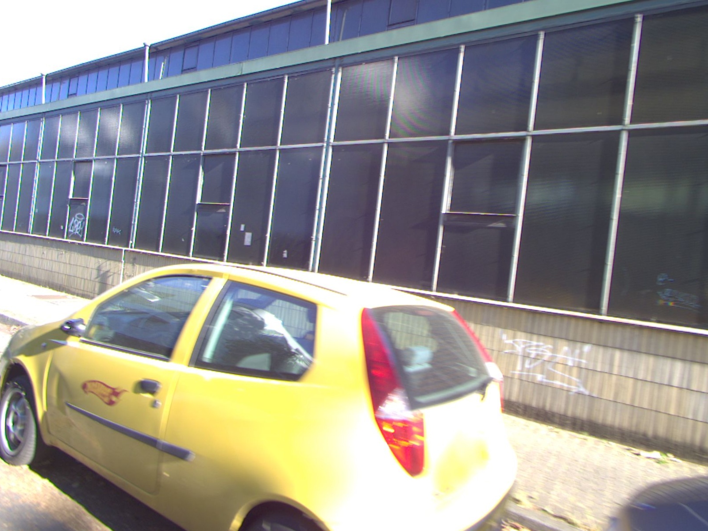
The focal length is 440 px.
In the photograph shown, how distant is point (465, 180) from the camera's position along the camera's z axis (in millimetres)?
5411

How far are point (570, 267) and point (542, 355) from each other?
98 centimetres

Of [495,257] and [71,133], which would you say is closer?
[495,257]

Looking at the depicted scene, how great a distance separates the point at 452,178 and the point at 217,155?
15.0ft

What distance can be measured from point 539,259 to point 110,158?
31.3 feet

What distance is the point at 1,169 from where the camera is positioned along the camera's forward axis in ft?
45.6

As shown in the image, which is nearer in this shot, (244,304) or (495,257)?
(244,304)

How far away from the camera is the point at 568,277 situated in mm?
4596

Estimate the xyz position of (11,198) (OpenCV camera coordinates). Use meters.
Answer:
(-9.92, -1.85, 13.35)

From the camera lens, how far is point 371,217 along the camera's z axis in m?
6.08

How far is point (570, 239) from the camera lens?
15.3 ft

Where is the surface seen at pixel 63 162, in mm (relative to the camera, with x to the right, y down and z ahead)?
(-7262, -2491, 11489)

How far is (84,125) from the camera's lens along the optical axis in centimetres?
1105

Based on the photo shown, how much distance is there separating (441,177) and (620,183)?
6.63 feet

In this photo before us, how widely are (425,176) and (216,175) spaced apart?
4.30 m

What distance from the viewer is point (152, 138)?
9.34 meters

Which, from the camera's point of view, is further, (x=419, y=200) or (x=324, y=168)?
(x=324, y=168)

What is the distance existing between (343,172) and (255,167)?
6.03 feet

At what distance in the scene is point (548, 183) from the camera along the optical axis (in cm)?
483

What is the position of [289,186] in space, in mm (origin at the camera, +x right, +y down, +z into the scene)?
(-1023, -1204, 7084)

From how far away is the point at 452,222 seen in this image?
545 centimetres

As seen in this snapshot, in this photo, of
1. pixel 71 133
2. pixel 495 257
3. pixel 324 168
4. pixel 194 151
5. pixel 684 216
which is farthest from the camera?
pixel 71 133

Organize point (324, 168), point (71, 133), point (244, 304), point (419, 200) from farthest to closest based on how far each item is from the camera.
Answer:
1. point (71, 133)
2. point (324, 168)
3. point (419, 200)
4. point (244, 304)
